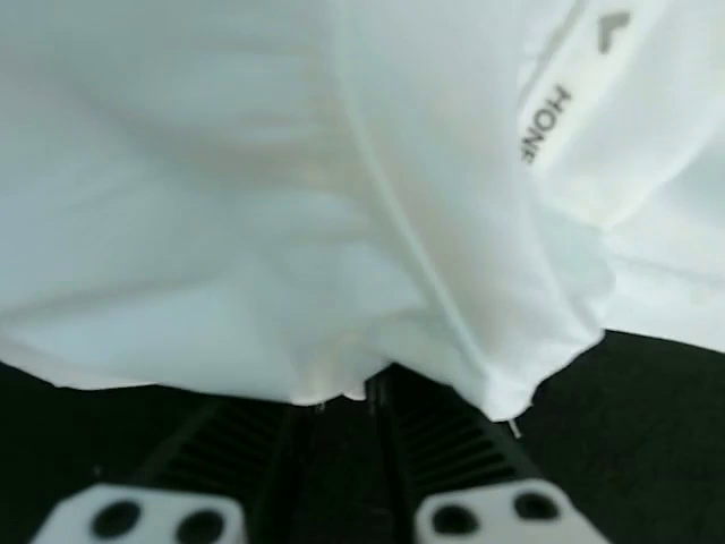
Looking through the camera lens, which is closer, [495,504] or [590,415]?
[495,504]

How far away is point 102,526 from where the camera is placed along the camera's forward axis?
80mm

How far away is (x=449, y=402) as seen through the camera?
114mm

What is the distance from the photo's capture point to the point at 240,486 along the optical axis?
0.303ft

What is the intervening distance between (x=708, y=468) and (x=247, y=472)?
12.0 centimetres

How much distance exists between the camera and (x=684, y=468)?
0.445 feet

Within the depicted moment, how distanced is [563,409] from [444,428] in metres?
0.04

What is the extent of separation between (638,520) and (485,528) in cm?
9.3

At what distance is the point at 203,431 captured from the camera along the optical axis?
0.10m

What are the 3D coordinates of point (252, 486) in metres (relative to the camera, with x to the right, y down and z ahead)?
(-0.022, 0.039, 0.093)

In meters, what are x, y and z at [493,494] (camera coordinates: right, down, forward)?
(0.020, 0.037, 0.086)

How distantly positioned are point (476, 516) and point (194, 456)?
2.07 inches

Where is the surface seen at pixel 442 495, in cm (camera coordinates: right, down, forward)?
(1.1, 3.8, 8.8)

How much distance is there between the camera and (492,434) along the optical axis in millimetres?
103

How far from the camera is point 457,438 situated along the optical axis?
0.10 meters

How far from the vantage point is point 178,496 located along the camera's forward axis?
3.30 inches

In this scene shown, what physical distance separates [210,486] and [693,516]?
13.5 cm

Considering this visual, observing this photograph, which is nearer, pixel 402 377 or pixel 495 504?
pixel 495 504

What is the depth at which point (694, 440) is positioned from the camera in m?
0.13
